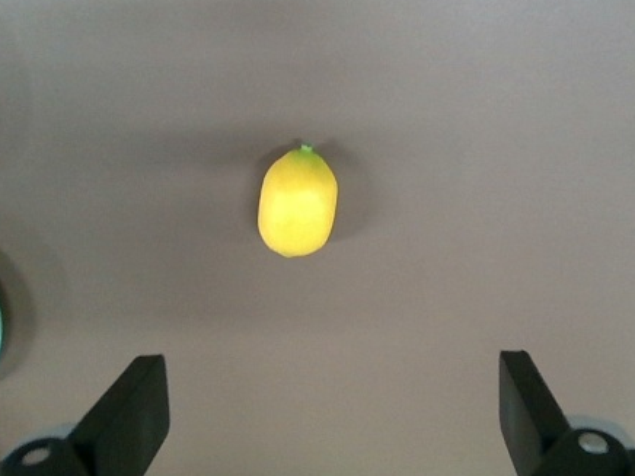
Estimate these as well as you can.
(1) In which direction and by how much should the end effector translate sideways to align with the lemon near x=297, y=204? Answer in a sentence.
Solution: For the fingers to line up with the lemon near x=297, y=204, the hand should shift 0.042 m left.
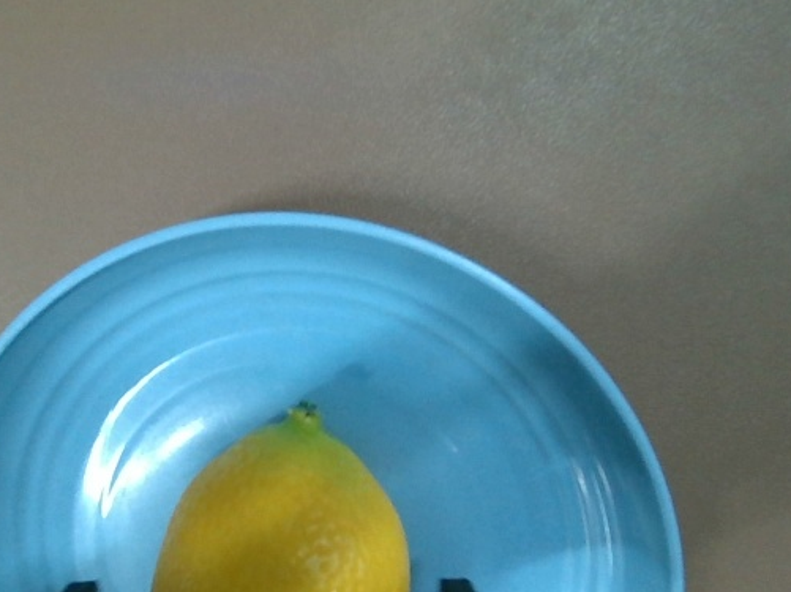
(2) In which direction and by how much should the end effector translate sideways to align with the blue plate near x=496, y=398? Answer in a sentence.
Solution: For the fingers to line up with the blue plate near x=496, y=398, the hand should shift 0.057 m right.
